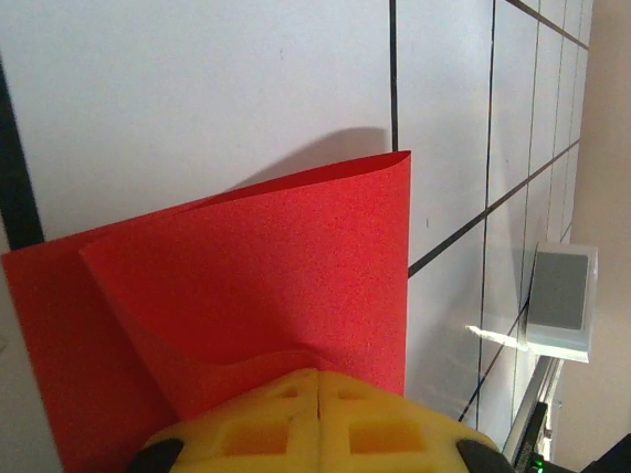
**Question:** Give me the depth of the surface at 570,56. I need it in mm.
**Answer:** 395

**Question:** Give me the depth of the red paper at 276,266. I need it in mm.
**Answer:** 85

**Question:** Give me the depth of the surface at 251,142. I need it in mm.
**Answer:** 81

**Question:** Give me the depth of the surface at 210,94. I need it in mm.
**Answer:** 72

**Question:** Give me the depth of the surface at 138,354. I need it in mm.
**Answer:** 66

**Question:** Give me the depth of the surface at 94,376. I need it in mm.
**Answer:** 61

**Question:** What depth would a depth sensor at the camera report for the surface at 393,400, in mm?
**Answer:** 77

